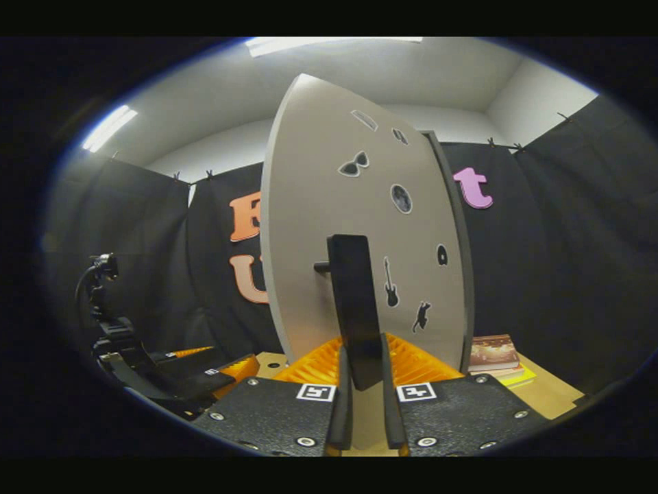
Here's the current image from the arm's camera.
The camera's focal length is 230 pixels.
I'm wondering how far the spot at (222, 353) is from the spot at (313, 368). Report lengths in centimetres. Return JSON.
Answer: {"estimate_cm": 101.9}
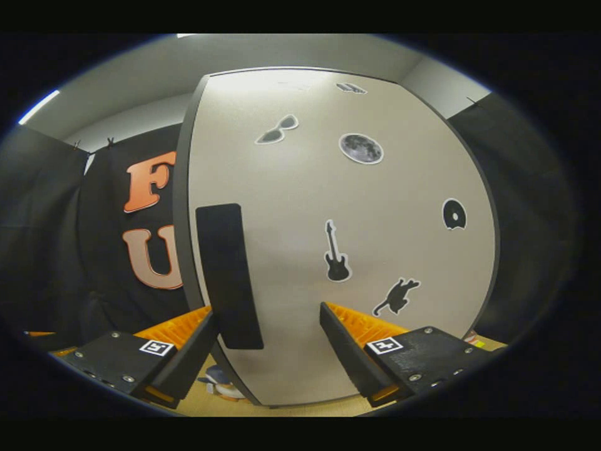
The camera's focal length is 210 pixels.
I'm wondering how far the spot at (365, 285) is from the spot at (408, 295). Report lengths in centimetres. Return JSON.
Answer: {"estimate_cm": 5.6}
